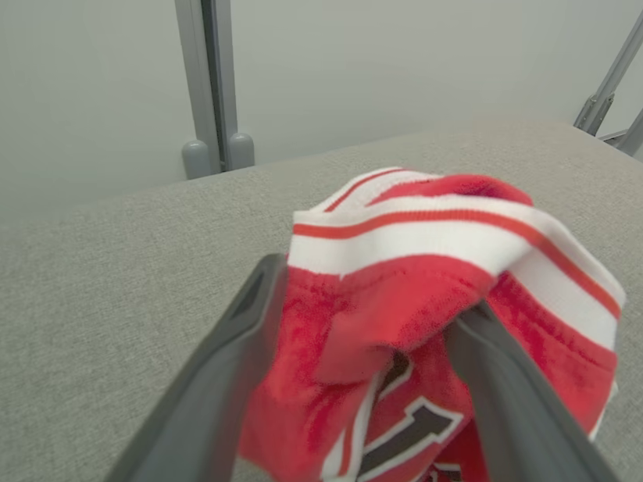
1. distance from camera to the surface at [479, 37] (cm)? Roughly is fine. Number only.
70
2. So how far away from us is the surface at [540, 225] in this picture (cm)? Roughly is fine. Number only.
9
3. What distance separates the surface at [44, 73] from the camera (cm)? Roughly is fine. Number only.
47
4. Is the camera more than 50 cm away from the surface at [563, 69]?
yes
